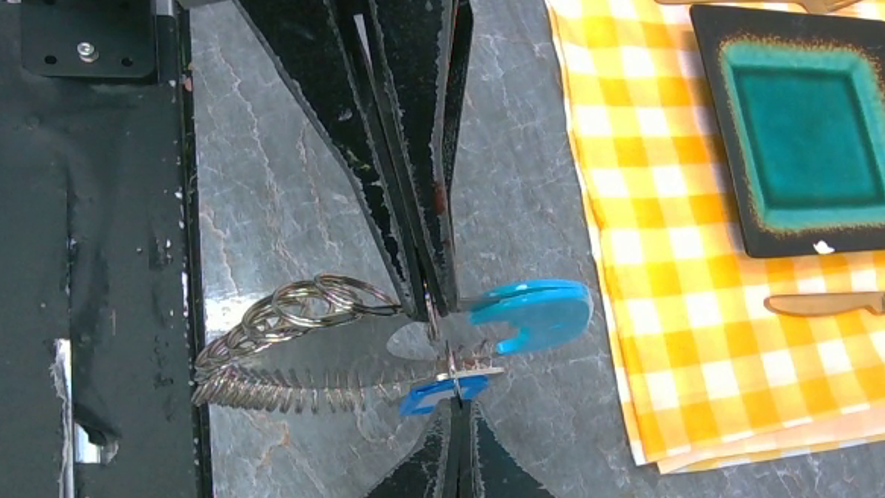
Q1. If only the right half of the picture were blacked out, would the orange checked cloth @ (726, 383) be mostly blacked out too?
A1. yes

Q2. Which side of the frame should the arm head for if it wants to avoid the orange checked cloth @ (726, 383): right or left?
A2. left

